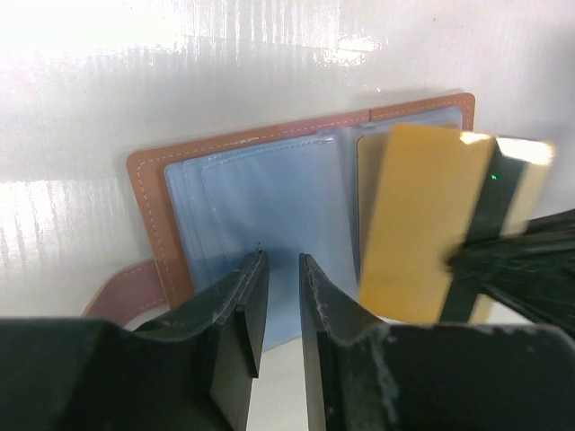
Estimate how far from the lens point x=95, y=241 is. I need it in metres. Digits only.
0.13
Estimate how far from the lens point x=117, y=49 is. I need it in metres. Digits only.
0.11
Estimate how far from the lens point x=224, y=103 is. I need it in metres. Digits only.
0.13
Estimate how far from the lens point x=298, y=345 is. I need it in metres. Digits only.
0.18
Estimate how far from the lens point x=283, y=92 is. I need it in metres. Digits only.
0.14
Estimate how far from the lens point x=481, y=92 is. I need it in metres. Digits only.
0.17
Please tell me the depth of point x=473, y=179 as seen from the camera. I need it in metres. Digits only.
0.13
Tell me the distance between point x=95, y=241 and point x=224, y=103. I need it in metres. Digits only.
0.07
